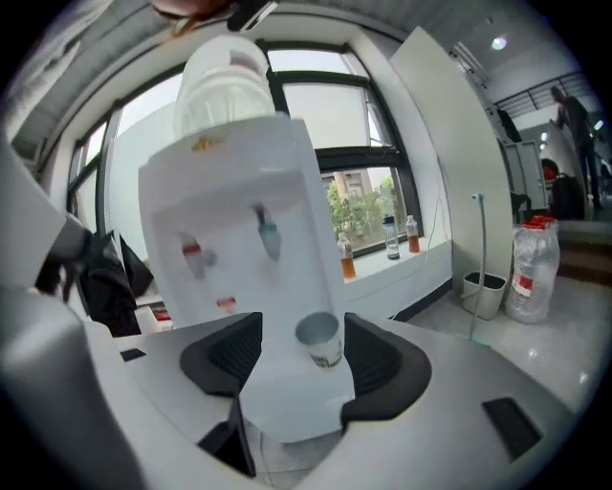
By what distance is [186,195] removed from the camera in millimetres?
164

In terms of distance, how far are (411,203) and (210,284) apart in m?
1.33

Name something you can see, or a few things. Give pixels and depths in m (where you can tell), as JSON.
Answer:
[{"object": "red tap", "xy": [192, 250], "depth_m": 0.160}, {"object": "water dispenser", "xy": [225, 192]}, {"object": "blue tap", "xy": [269, 234], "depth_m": 0.176}]

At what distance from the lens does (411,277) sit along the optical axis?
67.3 centimetres

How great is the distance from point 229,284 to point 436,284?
1.11m

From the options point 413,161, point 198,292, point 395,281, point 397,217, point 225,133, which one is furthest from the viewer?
point 397,217

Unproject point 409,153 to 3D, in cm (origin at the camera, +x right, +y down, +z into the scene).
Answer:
(80.7, -68.6, 87.7)

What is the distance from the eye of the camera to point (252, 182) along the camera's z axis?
18.2cm

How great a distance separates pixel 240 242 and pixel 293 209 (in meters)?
0.09

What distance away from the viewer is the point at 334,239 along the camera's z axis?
0.710ft

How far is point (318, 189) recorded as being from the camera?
0.20 m

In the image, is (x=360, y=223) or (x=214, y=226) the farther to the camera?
(x=360, y=223)

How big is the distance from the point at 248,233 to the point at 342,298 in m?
0.18

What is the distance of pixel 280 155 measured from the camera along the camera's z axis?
0.19 m

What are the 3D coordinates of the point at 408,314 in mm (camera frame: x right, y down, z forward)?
(602, 423, 691)

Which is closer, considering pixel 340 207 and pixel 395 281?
pixel 395 281

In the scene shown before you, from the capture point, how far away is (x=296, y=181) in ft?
0.64

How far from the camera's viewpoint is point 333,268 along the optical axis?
21.8 cm
